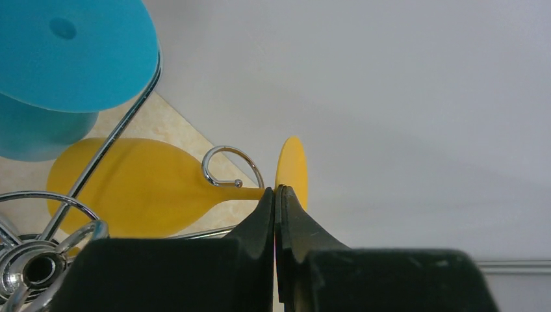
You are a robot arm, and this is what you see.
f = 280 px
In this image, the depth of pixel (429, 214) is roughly 68.8 cm.
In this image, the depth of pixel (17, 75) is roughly 10.3 cm.
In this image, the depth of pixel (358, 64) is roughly 42.0 cm.
